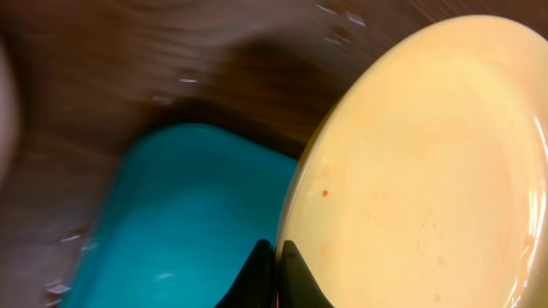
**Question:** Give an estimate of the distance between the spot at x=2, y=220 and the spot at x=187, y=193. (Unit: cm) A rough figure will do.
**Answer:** 11 centimeters.

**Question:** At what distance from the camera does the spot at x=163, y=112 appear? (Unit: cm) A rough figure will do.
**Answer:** 19 centimeters.

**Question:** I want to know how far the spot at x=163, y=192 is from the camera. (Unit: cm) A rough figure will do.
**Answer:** 21 centimeters.

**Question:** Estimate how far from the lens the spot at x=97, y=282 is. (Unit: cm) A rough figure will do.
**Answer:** 21 centimeters.

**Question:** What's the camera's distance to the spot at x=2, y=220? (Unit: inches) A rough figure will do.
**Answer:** 7 inches.

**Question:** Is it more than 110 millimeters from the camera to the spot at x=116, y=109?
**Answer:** Yes.

